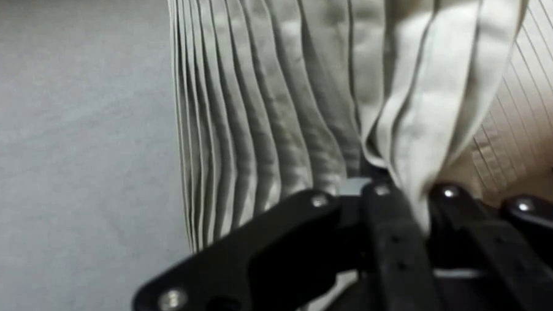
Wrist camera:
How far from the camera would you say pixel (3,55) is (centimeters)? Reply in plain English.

The camera is separated from pixel (3,55) by 51.3cm.

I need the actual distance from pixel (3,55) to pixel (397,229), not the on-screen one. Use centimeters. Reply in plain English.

The distance separating pixel (3,55) and pixel (397,229) is roughly 54.3cm.

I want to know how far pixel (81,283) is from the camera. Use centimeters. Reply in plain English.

The camera is separated from pixel (81,283) by 51.6cm.

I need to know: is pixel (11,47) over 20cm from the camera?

yes

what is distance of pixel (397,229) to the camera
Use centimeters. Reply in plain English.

Pixel (397,229) sits 10.2cm from the camera.

